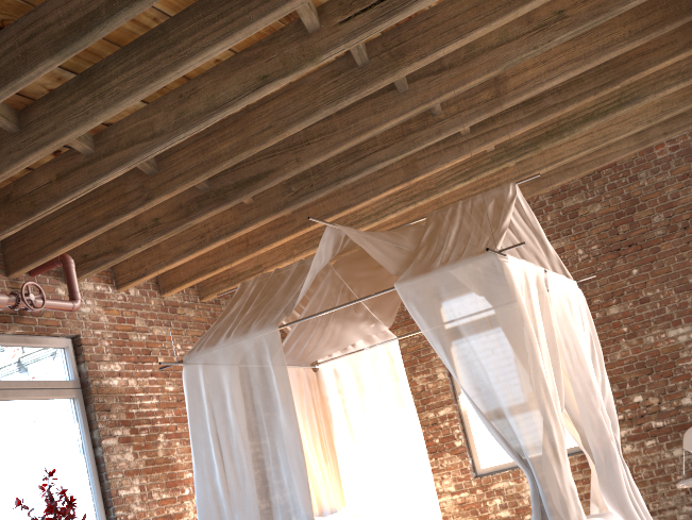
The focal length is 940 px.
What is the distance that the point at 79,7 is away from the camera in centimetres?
428

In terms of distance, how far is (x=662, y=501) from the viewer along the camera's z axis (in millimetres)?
7891

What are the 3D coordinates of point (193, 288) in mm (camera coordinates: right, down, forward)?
(-1424, 273, 8803)

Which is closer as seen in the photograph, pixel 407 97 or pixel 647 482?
pixel 407 97

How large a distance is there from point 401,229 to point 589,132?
253cm

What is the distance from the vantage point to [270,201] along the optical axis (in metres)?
7.20

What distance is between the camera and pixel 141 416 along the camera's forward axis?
296 inches

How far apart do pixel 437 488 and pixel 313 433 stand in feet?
6.78

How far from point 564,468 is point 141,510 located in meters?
3.62

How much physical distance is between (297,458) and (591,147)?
3944mm

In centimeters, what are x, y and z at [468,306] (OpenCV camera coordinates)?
(68, 26, 518)

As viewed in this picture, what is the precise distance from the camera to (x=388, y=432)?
723 cm

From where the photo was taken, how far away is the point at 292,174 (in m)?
6.50

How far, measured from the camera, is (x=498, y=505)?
8.54 meters

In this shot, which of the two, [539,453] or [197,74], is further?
[197,74]

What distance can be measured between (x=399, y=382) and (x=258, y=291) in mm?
1454

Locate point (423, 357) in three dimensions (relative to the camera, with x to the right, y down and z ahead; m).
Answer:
(0.76, 0.95, 9.05)

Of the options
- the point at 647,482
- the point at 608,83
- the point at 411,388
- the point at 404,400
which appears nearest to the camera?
the point at 608,83

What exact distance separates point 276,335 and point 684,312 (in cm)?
404

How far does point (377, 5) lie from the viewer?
4.93 meters

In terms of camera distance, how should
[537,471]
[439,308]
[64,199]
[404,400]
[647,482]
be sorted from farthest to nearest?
[647,482]
[404,400]
[64,199]
[439,308]
[537,471]

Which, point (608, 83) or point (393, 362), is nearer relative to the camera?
point (608, 83)

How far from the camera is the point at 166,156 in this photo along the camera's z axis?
6.21 meters
